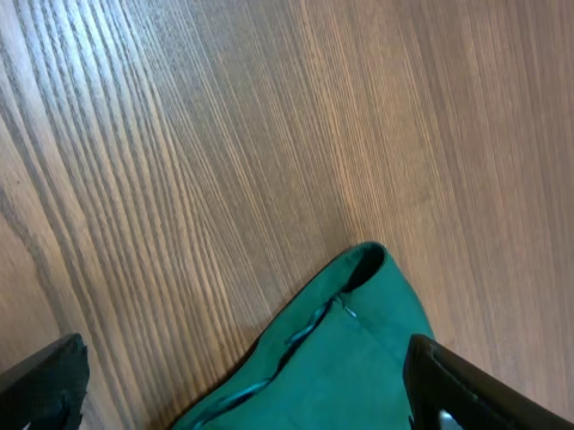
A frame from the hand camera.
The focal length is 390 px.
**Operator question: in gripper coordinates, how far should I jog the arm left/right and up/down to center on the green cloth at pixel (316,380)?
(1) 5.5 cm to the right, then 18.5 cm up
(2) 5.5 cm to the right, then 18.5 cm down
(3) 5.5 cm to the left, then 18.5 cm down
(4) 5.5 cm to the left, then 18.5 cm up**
(2)

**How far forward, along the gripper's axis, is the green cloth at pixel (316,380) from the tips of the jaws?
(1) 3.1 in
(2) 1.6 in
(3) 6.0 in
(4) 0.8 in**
(3)

